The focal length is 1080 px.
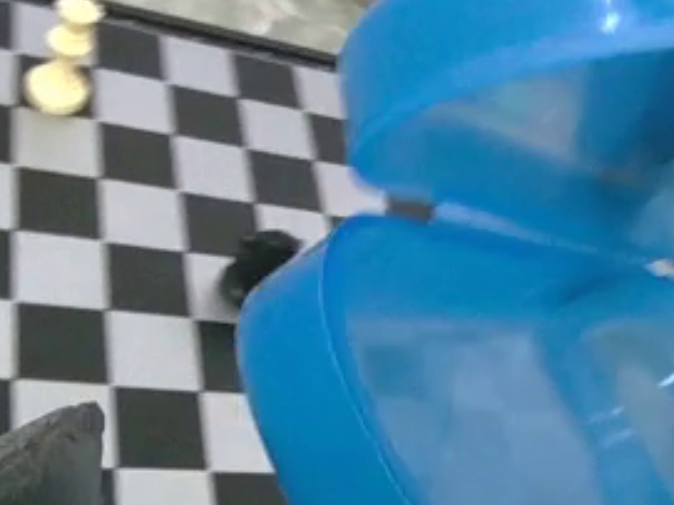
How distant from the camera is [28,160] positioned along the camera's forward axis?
0.48 meters

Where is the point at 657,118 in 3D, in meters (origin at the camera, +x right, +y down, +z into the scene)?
(0.043, -0.018, 0.140)

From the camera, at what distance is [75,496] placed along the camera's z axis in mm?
143

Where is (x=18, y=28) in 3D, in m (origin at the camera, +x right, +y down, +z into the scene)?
(-0.146, -0.103, 0.525)

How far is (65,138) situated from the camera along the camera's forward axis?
493 mm

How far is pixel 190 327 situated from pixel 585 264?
0.30 m

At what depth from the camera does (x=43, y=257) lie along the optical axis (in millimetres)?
449

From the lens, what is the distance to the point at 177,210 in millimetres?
493

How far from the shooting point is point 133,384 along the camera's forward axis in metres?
0.43

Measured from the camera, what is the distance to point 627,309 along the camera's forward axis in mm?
171

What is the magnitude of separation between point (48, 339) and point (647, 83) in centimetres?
33.7

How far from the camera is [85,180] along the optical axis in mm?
483

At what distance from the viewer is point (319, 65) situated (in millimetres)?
604

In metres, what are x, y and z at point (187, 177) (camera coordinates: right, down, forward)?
(-0.067, -0.034, 0.509)
